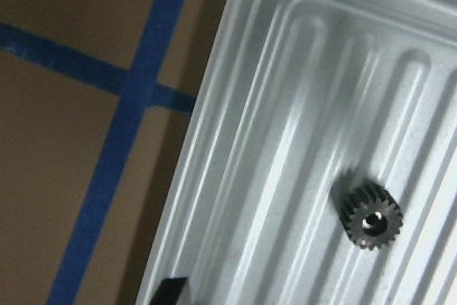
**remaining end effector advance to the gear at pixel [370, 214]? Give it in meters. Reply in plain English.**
Ignoring sideways offset, the gear at pixel [370, 214] is ahead of the fingertips along the approach axis by 0.03 m.

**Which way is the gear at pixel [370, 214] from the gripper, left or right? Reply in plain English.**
Relative to the end effector, the gear at pixel [370, 214] falls on the right.

